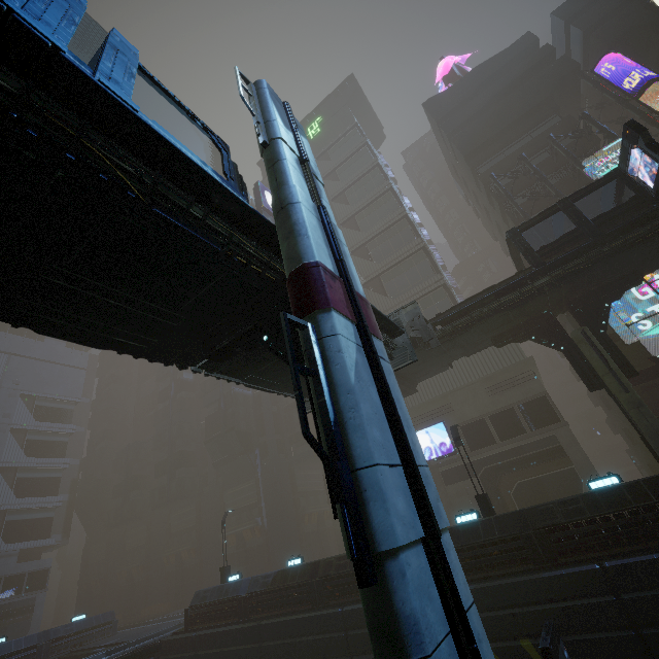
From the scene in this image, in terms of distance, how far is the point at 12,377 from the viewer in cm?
5638

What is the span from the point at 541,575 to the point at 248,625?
16742 mm

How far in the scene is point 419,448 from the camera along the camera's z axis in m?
5.70

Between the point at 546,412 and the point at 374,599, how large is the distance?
2980 centimetres

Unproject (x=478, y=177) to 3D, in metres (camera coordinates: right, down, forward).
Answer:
(15.48, -15.80, 34.28)

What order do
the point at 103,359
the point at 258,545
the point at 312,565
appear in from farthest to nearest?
the point at 103,359 → the point at 258,545 → the point at 312,565

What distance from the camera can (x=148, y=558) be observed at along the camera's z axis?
160 ft

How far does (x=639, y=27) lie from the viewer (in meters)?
29.0

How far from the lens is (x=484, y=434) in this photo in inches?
1161

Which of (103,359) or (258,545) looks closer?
(258,545)

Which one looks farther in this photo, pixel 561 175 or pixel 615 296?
pixel 561 175

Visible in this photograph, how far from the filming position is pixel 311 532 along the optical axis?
133 feet

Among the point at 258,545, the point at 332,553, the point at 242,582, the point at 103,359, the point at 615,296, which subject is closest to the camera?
the point at 615,296

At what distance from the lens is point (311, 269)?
19.5 feet

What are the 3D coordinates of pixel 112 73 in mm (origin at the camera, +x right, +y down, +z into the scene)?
(-3752, -4429, 5703)

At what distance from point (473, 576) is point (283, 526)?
2821 cm

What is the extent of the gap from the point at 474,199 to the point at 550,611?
4349cm

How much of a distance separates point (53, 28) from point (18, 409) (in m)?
71.3

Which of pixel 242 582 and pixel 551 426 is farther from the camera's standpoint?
pixel 551 426

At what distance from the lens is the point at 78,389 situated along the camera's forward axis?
63719 millimetres

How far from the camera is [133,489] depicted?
170ft

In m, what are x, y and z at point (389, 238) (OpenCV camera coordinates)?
(7.99, -12.08, 43.69)

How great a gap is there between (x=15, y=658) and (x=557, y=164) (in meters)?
62.6
